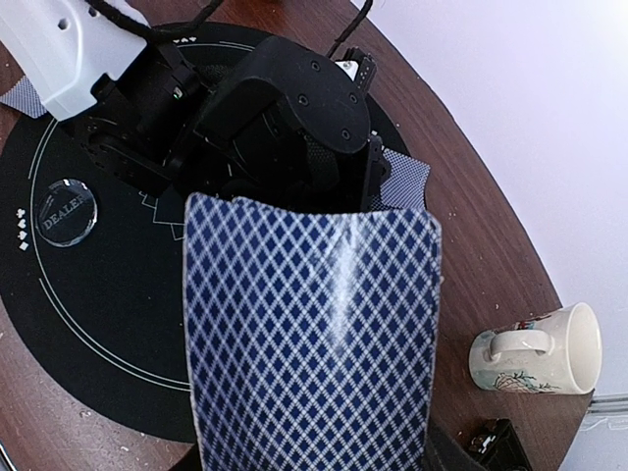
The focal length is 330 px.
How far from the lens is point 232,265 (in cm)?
6.3

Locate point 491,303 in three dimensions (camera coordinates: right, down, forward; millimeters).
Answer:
(227, 93, 391)

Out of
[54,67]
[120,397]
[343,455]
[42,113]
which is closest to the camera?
[343,455]

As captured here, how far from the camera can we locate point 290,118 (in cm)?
13.5

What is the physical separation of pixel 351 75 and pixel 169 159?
0.16 m

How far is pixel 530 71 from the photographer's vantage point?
1.229 ft

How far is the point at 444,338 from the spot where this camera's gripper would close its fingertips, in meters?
0.29

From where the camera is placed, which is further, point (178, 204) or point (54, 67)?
point (178, 204)

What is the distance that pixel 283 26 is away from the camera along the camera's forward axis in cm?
42.7

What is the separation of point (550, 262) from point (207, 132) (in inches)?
21.54

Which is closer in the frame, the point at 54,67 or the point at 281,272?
the point at 281,272

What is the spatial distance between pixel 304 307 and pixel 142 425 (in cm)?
24.1

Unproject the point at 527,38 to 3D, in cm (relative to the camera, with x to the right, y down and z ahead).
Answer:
(29.9, -27.7, 35.4)

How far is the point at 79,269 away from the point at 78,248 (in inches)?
0.72

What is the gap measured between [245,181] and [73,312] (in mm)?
187

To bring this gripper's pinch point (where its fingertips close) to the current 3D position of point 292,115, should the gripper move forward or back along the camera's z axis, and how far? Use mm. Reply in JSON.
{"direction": "forward", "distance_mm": 42}

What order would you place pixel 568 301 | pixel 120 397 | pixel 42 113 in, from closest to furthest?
pixel 120 397 → pixel 42 113 → pixel 568 301

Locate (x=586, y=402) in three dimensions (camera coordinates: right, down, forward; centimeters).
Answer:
(49.4, 31.3, 41.8)

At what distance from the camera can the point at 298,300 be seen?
0.07 meters

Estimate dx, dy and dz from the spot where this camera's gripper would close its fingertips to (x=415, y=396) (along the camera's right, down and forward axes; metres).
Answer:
(0.020, -0.018, -0.026)

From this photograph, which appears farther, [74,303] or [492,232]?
[492,232]

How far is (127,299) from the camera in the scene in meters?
0.24

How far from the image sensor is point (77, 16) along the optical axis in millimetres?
102

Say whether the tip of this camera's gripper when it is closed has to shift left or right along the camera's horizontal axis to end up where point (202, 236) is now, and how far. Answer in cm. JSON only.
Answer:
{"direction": "left", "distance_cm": 2.4}

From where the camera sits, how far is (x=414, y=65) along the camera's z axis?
0.52 metres

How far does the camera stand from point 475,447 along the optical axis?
0.29m

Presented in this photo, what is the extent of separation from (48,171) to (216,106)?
230 mm
